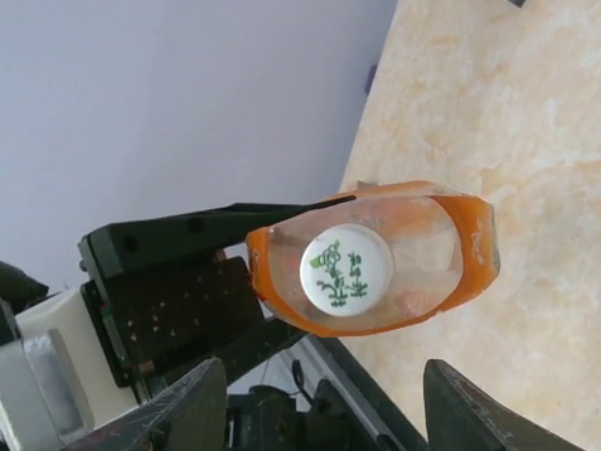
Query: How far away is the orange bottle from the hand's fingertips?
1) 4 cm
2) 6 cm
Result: 1)
